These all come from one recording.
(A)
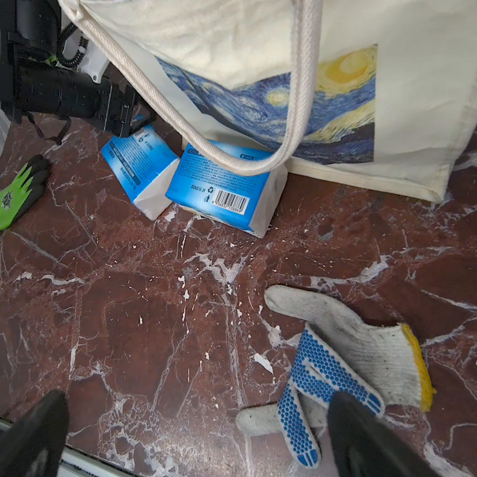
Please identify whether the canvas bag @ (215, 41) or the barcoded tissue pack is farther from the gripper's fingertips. barcoded tissue pack
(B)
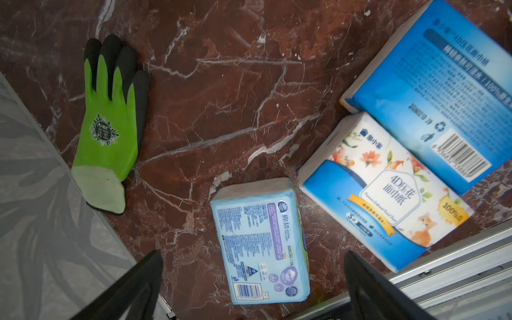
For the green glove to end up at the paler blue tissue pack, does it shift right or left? right
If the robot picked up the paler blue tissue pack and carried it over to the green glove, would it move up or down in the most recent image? up
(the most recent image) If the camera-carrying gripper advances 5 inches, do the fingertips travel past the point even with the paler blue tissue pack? yes
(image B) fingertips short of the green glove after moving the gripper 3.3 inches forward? yes
